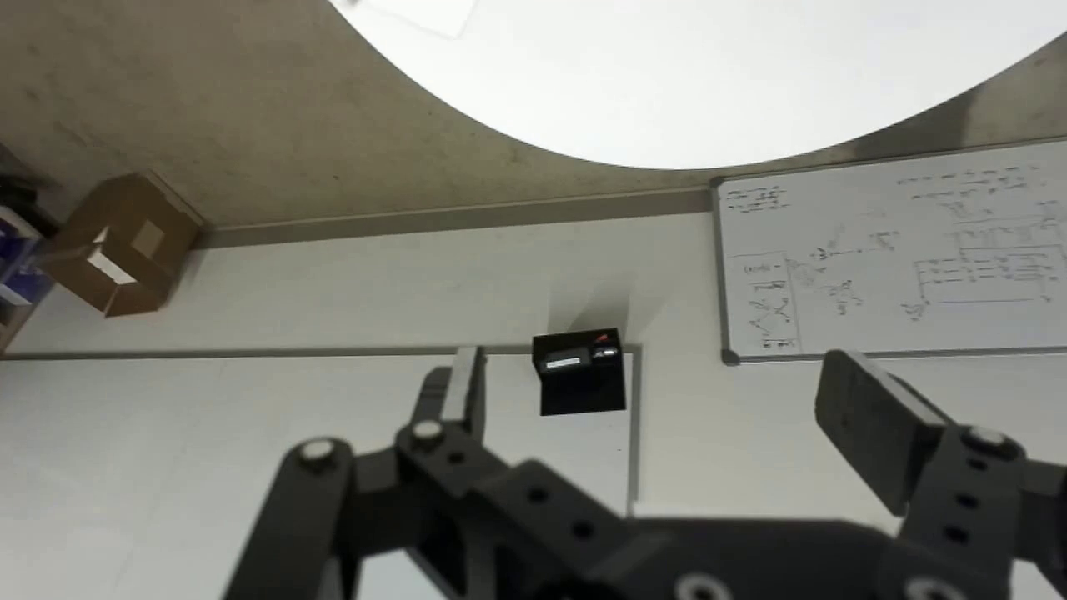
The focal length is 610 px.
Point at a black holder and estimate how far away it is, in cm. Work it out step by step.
Position in the image: (579, 375)
Opposite edges: (538, 376), (623, 368)
Size in pixels = sqrt((623 - 538)^2 + (376 - 368)^2) = 85 px
Actual size ≈ 20.3 cm
Distance = focal length * actual size / size in pixels = 610 * 20.3 / 85 = 145.7 cm
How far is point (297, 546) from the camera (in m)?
0.086
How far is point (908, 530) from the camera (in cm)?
8.6
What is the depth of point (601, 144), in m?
0.806
